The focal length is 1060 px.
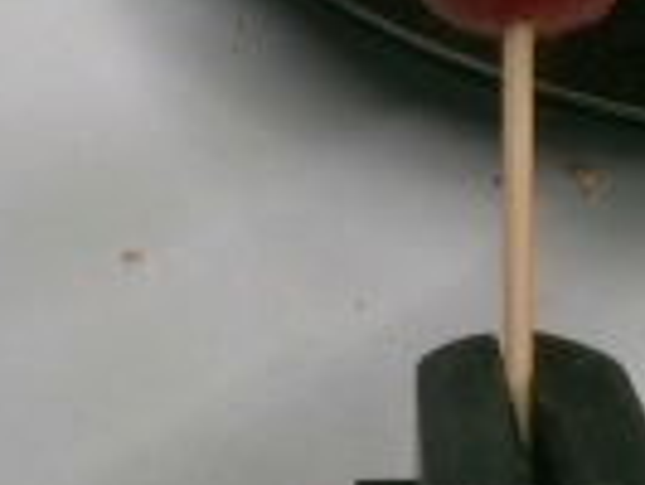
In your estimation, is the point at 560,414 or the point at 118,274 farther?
the point at 118,274

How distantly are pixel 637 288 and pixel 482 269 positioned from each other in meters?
0.024

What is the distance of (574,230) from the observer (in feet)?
0.535

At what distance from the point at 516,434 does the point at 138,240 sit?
3.42 inches

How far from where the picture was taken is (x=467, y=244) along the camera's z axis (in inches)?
6.33

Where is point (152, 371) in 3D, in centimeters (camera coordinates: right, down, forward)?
(-2.3, 1.8, 14.7)

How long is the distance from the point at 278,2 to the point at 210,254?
5.5cm

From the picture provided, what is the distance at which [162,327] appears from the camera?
0.495ft

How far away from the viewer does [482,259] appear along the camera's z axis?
159 mm

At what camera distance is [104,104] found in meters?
0.175

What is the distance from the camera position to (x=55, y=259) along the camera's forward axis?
157 millimetres

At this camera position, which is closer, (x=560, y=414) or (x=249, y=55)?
(x=560, y=414)

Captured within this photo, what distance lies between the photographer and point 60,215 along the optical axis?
6.37 inches

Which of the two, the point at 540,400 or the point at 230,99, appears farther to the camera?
the point at 230,99

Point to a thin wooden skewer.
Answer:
[516, 167]

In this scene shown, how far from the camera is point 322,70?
0.595 feet

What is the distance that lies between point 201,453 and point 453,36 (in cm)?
6.9

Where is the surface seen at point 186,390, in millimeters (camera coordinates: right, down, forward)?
(-18, 20, 145)
